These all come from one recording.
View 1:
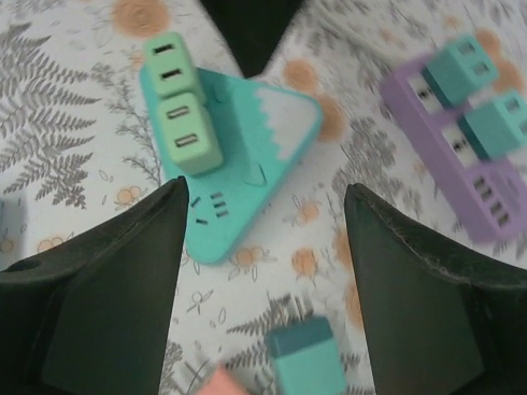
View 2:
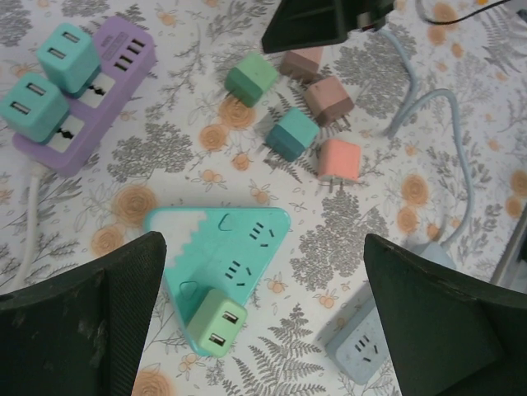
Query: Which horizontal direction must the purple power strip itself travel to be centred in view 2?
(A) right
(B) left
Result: A
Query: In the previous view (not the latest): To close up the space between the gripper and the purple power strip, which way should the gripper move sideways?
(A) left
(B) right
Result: B
